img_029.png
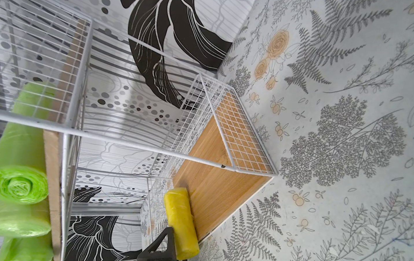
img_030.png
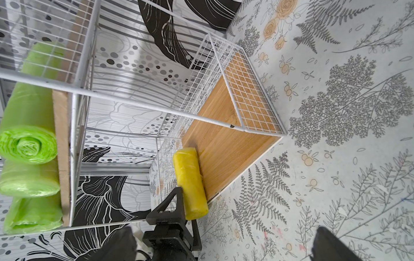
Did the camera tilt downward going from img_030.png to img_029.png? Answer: no
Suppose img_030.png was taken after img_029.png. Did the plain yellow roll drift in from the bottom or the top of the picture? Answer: the bottom
